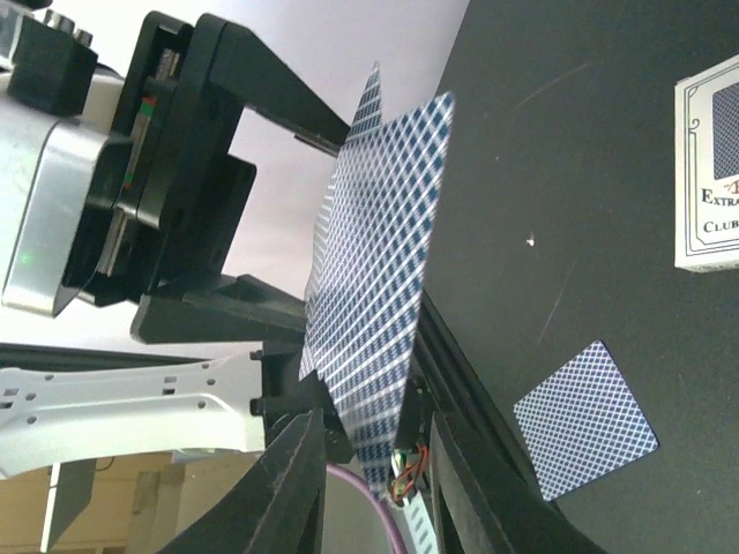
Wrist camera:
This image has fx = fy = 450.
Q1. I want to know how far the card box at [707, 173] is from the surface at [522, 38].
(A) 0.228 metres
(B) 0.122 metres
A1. (A) 0.228 metres

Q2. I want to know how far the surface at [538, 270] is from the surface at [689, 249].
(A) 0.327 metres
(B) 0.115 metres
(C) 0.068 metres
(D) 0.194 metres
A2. (B) 0.115 metres

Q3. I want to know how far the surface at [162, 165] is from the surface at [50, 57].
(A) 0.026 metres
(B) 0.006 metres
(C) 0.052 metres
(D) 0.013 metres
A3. (C) 0.052 metres

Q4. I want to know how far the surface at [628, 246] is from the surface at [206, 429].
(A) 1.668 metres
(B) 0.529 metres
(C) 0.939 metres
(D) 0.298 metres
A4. (D) 0.298 metres

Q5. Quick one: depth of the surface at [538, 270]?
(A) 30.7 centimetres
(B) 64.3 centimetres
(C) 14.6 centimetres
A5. (A) 30.7 centimetres

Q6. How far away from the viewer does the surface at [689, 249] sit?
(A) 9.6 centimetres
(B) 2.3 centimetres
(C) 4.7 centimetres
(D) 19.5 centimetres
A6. (D) 19.5 centimetres

